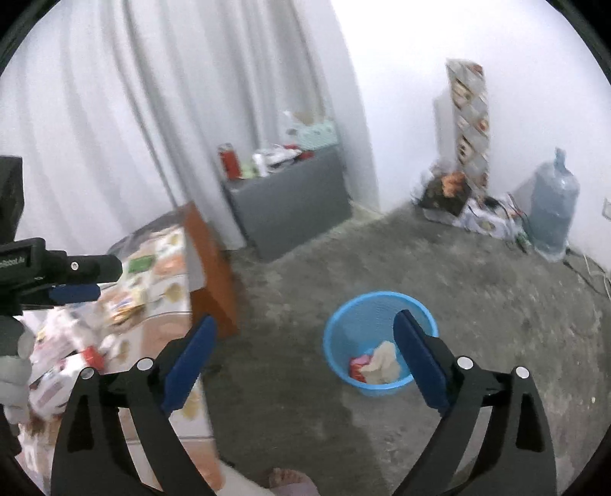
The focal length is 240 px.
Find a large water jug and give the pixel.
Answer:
[554,206]

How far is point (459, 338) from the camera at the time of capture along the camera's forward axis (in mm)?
578

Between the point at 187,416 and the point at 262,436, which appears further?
the point at 262,436

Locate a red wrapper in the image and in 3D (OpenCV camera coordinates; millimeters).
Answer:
(358, 364), at (150, 307, 578)

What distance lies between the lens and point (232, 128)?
42.77 inches

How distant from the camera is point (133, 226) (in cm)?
102.8

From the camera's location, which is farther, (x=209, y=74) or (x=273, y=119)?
(x=273, y=119)

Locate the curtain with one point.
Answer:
[115, 115]

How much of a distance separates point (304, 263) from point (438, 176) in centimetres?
80.5

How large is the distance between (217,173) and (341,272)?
2.574 feet

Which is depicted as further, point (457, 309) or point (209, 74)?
point (209, 74)

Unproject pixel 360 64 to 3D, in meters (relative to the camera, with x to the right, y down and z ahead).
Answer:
(0.266, -0.865, 0.801)

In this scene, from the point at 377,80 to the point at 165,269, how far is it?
3.818ft

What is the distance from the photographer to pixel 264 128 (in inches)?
46.26

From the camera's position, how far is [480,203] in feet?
2.947

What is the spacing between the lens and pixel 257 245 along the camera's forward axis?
1.090 meters

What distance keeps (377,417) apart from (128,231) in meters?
1.365

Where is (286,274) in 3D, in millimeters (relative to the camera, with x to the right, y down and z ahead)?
(-73, 100, 1060)

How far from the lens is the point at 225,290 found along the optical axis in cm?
92.2

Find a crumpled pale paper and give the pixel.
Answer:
(384,363)

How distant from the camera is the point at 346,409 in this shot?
1.737 feet
